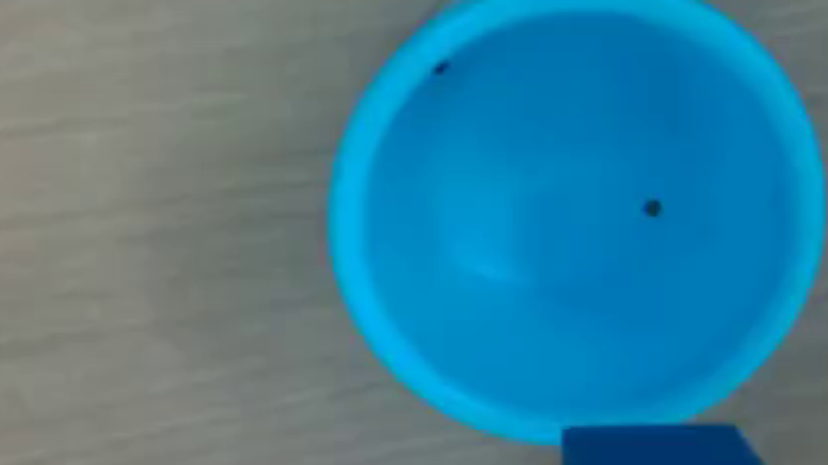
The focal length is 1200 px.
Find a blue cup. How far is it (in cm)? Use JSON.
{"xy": [576, 194], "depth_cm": 31.5}
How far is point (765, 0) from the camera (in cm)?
30.1
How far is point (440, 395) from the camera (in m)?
0.260
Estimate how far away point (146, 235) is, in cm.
32.1
